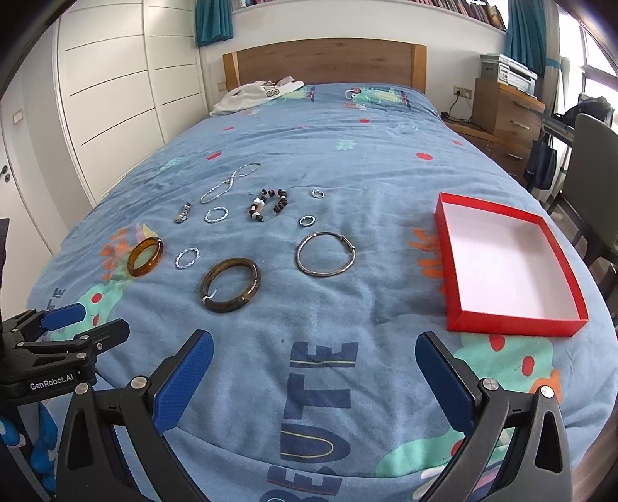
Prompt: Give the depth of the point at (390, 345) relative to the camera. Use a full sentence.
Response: The range from the camera to the point at (390, 345) is 0.203 metres.

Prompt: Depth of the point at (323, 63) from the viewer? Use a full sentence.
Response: The photo places the point at (323, 63) at a depth of 1.285 metres.

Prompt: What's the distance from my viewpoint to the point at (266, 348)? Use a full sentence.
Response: The point at (266, 348) is at a depth of 0.213 metres.

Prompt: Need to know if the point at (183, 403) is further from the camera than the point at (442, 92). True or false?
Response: False.

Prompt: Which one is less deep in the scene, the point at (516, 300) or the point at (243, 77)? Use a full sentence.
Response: Out of the point at (516, 300) and the point at (243, 77), closest to the camera is the point at (516, 300).

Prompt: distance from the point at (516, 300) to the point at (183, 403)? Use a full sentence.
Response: The real-world distance between the point at (516, 300) and the point at (183, 403) is approximately 0.333 metres.

